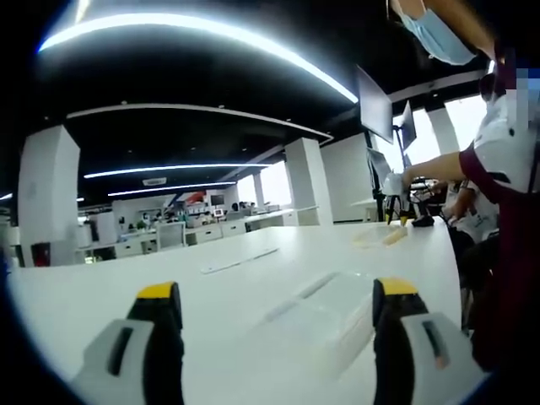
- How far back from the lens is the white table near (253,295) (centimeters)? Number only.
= 32
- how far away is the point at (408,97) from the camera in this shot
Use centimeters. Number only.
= 260
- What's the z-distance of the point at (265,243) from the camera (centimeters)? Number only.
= 83
